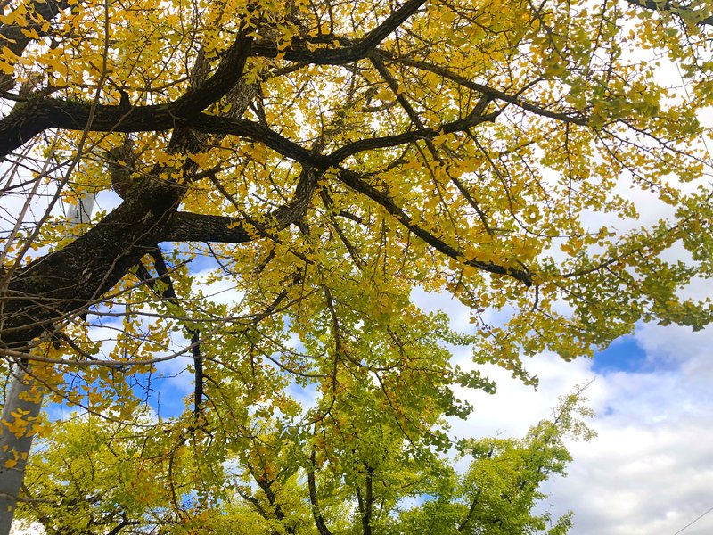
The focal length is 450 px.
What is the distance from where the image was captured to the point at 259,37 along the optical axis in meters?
3.04

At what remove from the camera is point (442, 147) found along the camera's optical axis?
3.10 m

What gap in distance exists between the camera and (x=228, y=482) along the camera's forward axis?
5.18 meters

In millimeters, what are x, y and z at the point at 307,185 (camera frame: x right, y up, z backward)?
(-473, 802, -4402)

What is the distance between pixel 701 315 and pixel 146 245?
4.40 m

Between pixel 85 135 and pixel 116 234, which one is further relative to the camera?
pixel 116 234

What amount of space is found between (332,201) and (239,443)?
302 cm

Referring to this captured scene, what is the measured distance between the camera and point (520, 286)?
4004mm

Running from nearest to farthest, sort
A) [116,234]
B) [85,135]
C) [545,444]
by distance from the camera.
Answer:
[85,135] → [116,234] → [545,444]

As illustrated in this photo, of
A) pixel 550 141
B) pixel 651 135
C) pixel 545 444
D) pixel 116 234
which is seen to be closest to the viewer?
pixel 651 135

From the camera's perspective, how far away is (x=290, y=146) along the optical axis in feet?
11.6

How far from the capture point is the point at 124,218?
3.79 metres

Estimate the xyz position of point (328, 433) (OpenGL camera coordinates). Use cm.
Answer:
(-29, -174, -473)

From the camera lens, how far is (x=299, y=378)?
189 inches

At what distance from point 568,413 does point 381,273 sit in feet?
37.0

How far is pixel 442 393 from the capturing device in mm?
4508

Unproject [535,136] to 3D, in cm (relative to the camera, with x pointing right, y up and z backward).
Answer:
(184, 135, -466)

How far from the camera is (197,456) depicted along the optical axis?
4.74 m

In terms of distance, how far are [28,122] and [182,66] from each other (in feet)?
8.46

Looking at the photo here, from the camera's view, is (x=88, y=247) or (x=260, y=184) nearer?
(x=88, y=247)

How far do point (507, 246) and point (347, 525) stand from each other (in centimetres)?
1127

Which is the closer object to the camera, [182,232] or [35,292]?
[35,292]

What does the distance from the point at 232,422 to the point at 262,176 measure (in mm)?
2540
